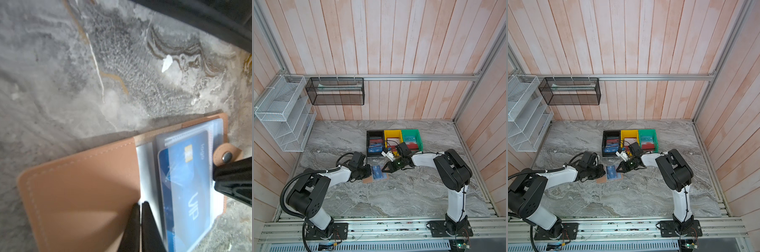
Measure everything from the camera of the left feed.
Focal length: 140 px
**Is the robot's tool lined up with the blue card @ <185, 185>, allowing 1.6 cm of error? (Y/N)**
N

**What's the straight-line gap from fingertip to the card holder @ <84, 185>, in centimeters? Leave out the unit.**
4.2

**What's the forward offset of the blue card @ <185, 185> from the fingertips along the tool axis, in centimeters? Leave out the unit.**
1.6

